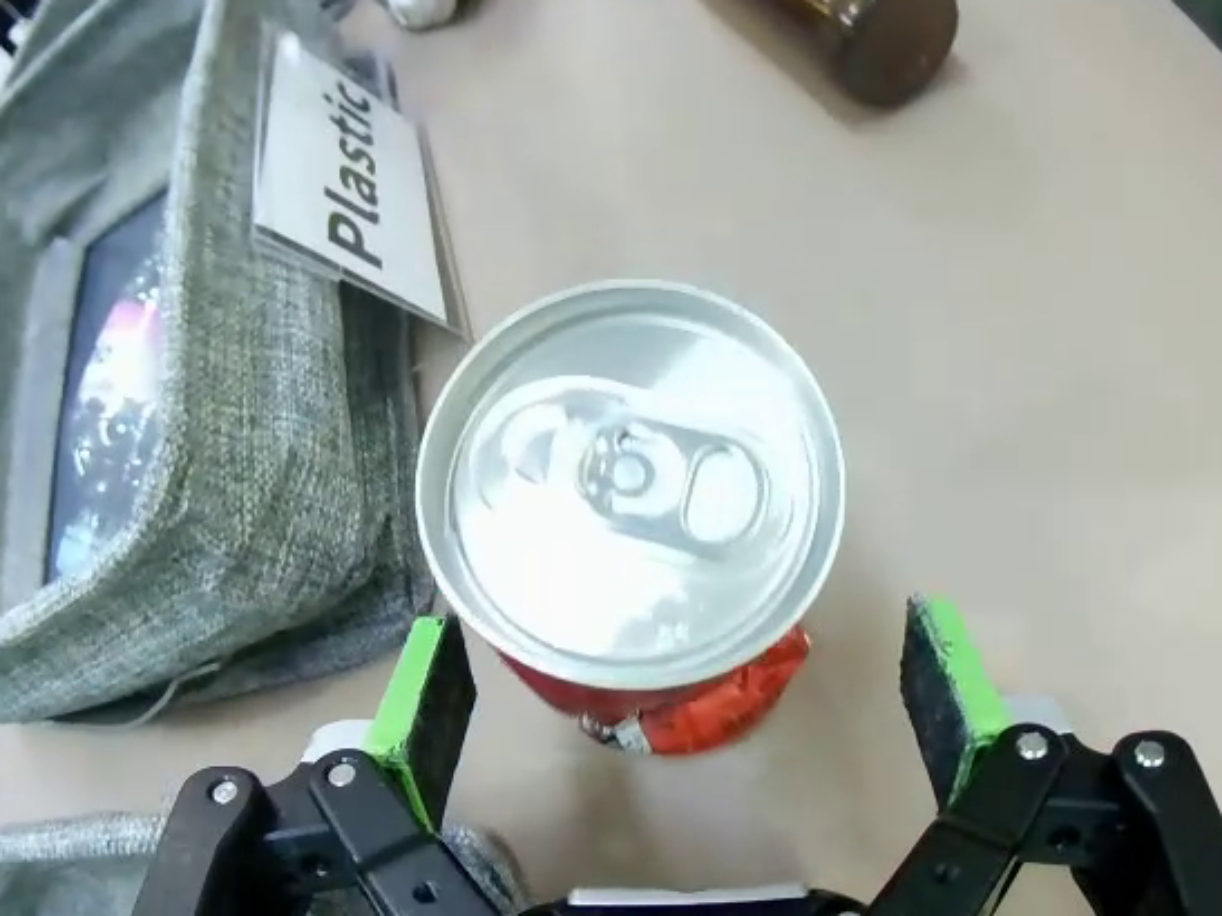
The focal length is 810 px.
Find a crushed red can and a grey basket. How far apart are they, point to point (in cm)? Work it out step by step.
Crushed red can: at (628, 499), depth ≈ 9.7 cm
Grey basket: at (262, 566), depth ≈ 17.2 cm
Difference in the image plane ≈ 9.3 cm
Depth difference = 17.2 - 9.7 = 7.5 cm
Distance = sqrt(difference in the image plane^2 + depth difference^2) = sqrt(9.3^2 + 7.5^2) = 11.9 cm
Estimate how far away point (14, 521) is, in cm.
27.8
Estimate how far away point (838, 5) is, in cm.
22.5
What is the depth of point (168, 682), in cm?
19.1
